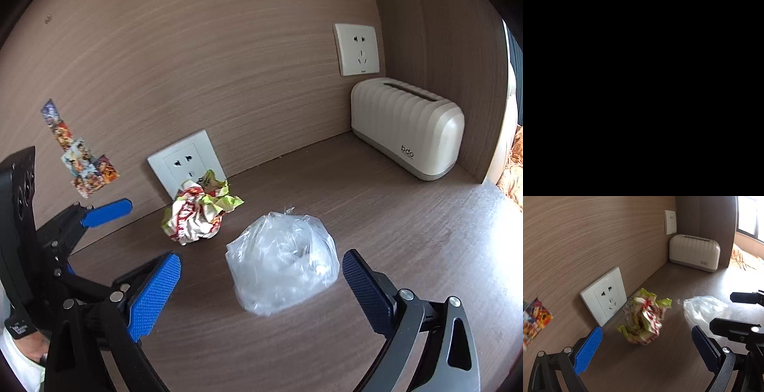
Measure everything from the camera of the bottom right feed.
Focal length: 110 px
Question: Tell me how far it is between the worktop near (645, 374) and the point at (667, 221). Use cm.
Answer: 38.4

Question: What's the distance from my viewpoint to the point at (570, 248)? Use cm.
Answer: 11.5

Question: How far back from the lens is the worktop near (645, 374)? Use cm.
Answer: 12.7

